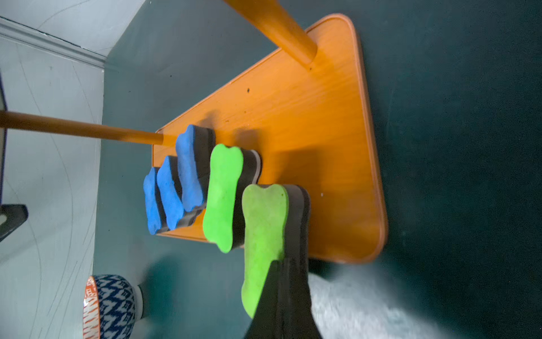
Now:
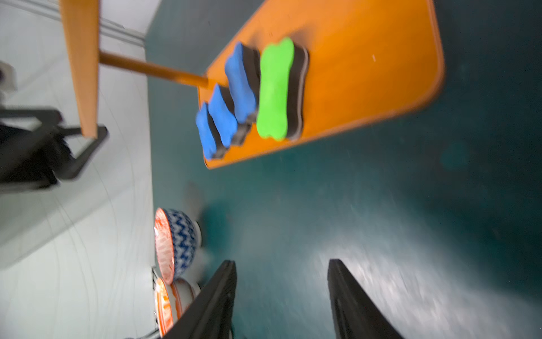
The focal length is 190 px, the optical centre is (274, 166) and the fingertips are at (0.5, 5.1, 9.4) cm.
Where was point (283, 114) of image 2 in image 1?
[229, 225]
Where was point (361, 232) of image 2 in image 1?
out of view
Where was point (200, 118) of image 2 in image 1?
[148, 183]
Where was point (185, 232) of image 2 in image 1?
[120, 308]
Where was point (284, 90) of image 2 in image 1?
[231, 201]
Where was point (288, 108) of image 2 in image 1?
[235, 220]
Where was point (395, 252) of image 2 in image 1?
out of view
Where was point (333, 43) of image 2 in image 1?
[284, 160]
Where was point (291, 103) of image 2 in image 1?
[238, 214]
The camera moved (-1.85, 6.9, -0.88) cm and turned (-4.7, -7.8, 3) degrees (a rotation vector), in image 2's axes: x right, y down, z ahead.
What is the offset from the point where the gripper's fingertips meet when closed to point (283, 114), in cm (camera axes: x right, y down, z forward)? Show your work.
Same point in image 1: (229, 225)
Lens distortion: small
With the camera's turn undone = (229, 225) rotated by (4.7, 7.8, -3) degrees = (259, 209)
Shift in y = 209 - 114 = 95 px
Pixels from centre = 209 - 166 = 43 px
Depth = (focal length * move down - pixels from centre * move ahead) / shift = (190 * 6.9 - 43 * (-0.88)) / 95 = (1311 - (-37.84)) / 95 = 1348.84 / 95 = 14.2 cm
Right of the camera ≈ 0.7 cm
Down from the camera ≈ -3.6 cm
From the fingertips = (right, down, depth) - fingertips = (0.7, -3.6, 14.2) - (0.5, 5.1, 9.4) = (0.2, -8.7, 4.8) cm
If I closed now, would that point be between the fingertips? no
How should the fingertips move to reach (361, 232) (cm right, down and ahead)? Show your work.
Same point in image 1: out of view, so can't triangulate
Depth by eye ≈ 13.8 cm
Right of the camera ≈ 6.3 cm
Down from the camera ≈ 4.5 cm
From the fingertips = (right, down, depth) - fingertips = (6.3, 4.5, 13.8) - (0.5, 5.1, 9.4) = (5.8, -0.6, 4.4) cm
If I closed now, would that point be between the fingertips? no
